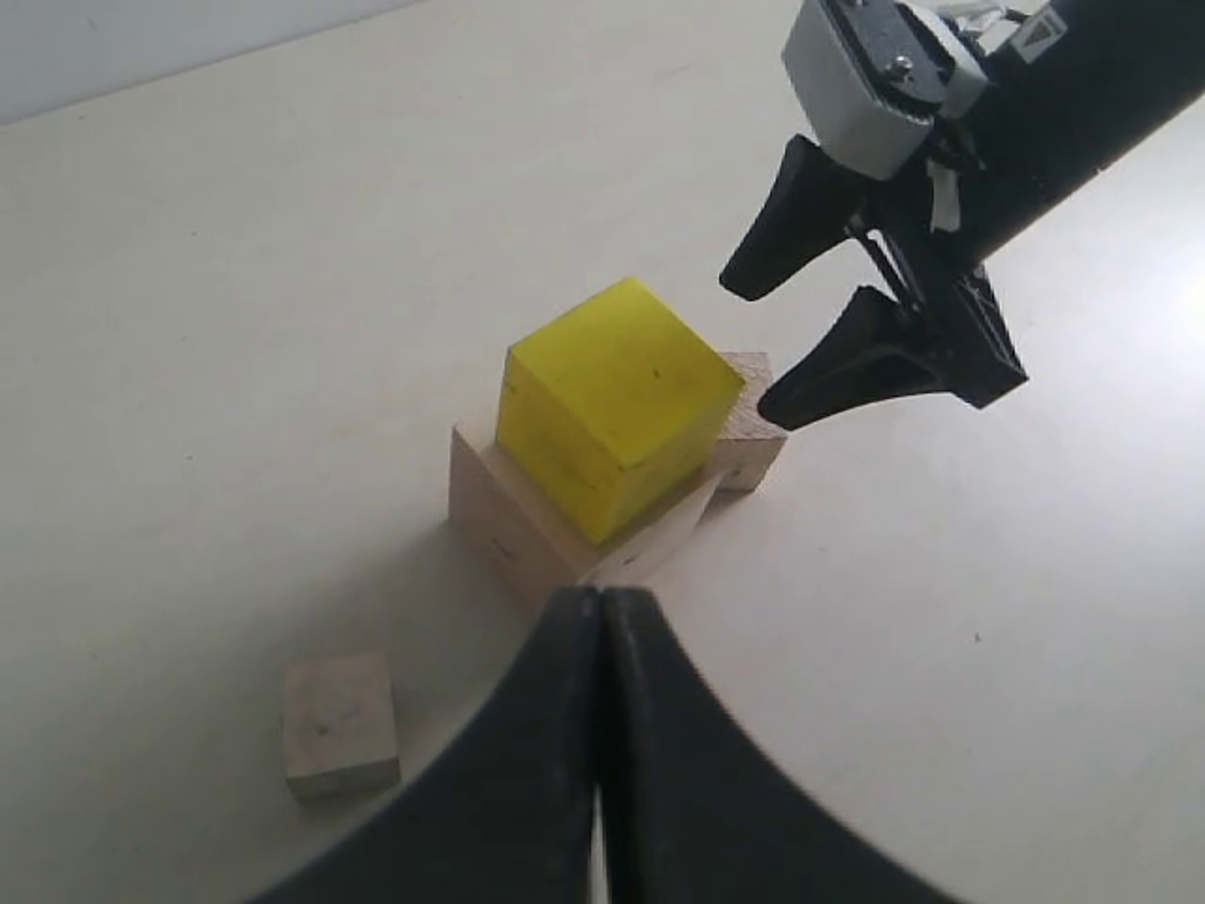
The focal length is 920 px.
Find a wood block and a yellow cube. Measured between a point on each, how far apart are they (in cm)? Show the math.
Wood block: at (341, 735), depth ≈ 33.4 cm
Yellow cube: at (616, 396), depth ≈ 30.9 cm
Difference in the image plane ≈ 15.6 cm
Depth difference = 33.4 − 30.9 = 2.5 cm
Distance = √(difference in the image plane² + depth difference²) = √(15.6² + 2.5²) = 15.8 cm
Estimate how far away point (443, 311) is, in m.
0.496
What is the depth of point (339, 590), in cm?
40.4
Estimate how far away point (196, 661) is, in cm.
37.9
